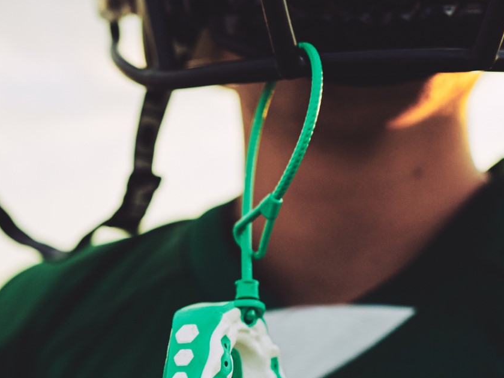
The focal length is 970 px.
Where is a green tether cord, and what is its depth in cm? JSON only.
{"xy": [277, 195], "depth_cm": 40.6}
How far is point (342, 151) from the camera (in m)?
0.510
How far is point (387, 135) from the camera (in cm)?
50.4
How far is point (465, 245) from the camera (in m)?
0.509
